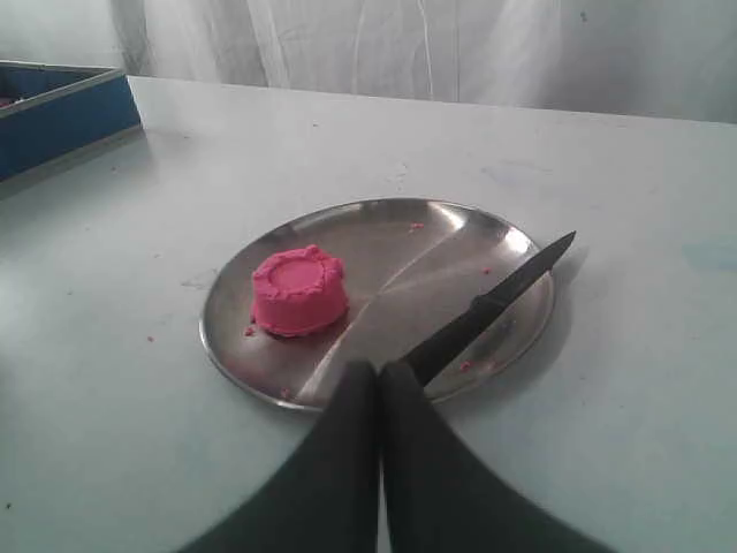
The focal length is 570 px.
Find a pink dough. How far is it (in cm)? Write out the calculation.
Location: (299, 290)
Opposite edges: (252, 299), (343, 284)
Size in the image = sqrt((343 - 252)^2 + (299 - 284)^2) = 92 px
Actual size ≈ 6.8 cm
Depth = focal length * actual size / size in the image = 570 * 6.8 / 92 = 42.1 cm
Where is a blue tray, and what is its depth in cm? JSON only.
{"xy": [58, 110], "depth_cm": 81.7}
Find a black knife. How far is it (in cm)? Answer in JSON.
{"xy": [484, 310], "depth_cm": 40.0}
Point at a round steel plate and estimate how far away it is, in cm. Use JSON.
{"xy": [380, 237], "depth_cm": 52.8}
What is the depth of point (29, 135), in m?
0.79
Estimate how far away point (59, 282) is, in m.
0.53
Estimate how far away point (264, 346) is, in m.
0.41
